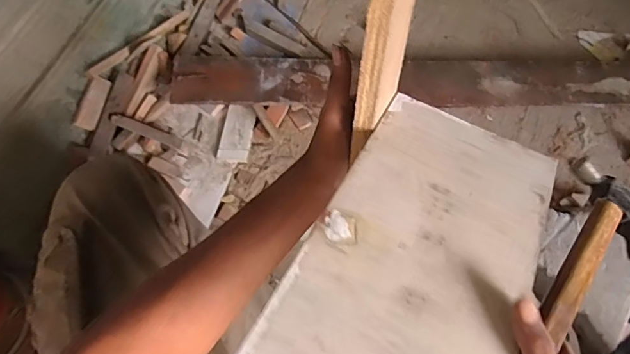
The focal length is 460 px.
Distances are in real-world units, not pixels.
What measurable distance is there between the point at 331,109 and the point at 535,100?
0.701 meters

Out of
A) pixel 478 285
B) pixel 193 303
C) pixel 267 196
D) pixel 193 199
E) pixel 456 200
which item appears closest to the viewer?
pixel 478 285

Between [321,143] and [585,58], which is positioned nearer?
[321,143]

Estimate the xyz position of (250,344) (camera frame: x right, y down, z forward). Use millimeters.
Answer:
(-34, 93, 273)

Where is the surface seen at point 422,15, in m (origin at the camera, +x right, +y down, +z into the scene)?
(0.265, -0.397, 1.067)

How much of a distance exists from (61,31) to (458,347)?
90.7 centimetres

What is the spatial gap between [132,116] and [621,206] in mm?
860

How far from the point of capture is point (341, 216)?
1.049 feet

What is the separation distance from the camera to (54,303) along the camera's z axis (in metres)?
0.473

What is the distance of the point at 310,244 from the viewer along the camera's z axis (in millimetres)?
308

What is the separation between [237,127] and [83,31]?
0.336m

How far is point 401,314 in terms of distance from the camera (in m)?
0.286

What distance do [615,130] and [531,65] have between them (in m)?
0.233

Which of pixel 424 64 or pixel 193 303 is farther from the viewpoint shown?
pixel 424 64

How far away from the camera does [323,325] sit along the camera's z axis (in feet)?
0.909

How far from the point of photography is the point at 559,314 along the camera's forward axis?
12.35 inches

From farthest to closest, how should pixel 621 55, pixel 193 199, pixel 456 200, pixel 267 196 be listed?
pixel 621 55 > pixel 193 199 > pixel 267 196 > pixel 456 200

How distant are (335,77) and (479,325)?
222 millimetres

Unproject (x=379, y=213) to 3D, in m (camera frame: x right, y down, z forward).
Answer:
(0.047, 0.025, 0.324)

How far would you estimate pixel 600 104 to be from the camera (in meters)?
0.924

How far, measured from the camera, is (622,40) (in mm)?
1009

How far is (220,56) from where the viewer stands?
0.981 m

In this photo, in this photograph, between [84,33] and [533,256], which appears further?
[84,33]
